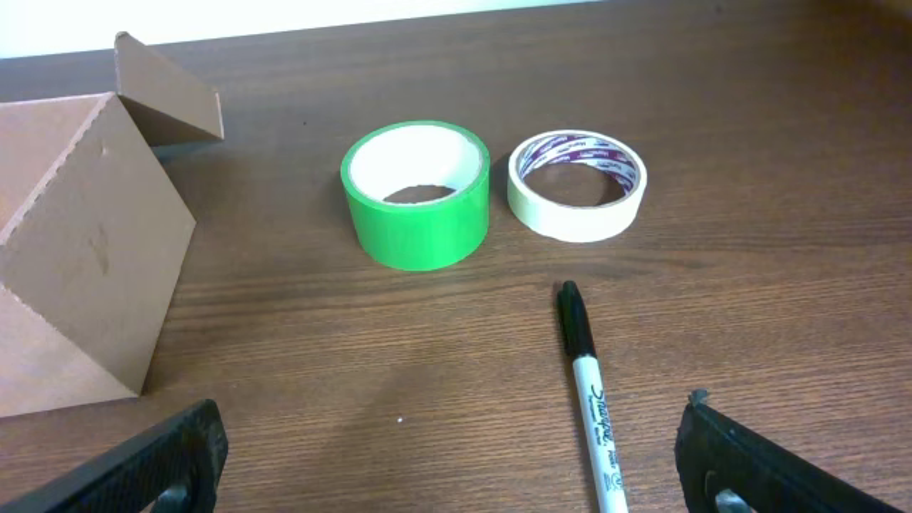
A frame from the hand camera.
[INFO] the pale tape roll at column 567, row 223 depth value (centimeters): 28.7
[INFO] width across the pale tape roll at column 567, row 223 (centimeters): 8.6
[INFO] breadth of the green tape roll at column 416, row 235 (centimeters): 8.1
